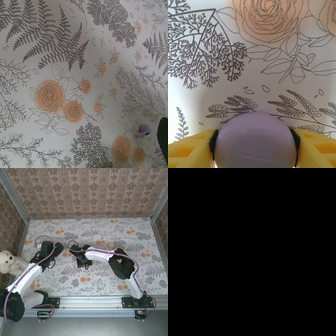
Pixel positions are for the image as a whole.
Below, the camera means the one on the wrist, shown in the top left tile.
[request] In order to align with the small lavender earbud at (142, 131), should the arm translate left or right?
[reply] right
[request] From the camera, how far is the small lavender earbud at (142, 131)? Use cm. Digits only.
[reply] 30.3
[request] camera view, up or down, to get the fingers pointed at the small lavender earbud at (142, 131)
[reply] down
